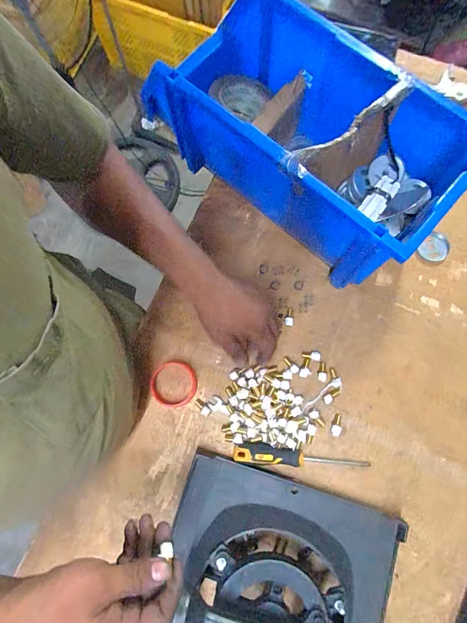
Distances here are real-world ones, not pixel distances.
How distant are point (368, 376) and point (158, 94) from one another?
50.9cm

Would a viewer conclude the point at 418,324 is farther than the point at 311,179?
Yes

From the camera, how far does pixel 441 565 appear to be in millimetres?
420

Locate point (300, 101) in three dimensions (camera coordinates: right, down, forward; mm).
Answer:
(109, -332, 527)

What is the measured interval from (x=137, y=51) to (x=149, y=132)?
12.27 inches

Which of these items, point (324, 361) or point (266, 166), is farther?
point (324, 361)

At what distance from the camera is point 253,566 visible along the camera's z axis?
375 mm

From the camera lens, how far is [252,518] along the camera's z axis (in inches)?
16.82

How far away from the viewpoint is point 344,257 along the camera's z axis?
0.453 m

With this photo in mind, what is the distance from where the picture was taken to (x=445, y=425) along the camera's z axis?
0.472 m

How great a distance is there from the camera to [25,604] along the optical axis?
0.250 metres

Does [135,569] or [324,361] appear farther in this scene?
[324,361]

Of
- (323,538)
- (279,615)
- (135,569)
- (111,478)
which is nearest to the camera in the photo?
(135,569)

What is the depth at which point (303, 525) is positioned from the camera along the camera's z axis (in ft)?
1.390

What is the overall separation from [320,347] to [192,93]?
384 millimetres

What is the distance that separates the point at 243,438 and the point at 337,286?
0.910 feet

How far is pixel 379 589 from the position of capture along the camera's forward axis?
41.7 centimetres

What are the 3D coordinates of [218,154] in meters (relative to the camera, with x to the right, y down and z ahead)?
(-0.020, -0.227, 0.483)

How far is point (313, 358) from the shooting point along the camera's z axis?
0.492 meters

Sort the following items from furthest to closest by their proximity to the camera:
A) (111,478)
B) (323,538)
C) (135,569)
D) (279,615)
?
(111,478), (323,538), (279,615), (135,569)

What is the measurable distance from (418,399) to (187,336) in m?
0.369

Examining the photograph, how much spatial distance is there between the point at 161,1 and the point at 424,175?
4.889 feet

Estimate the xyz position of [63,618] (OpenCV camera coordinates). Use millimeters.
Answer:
(-133, 241, 246)
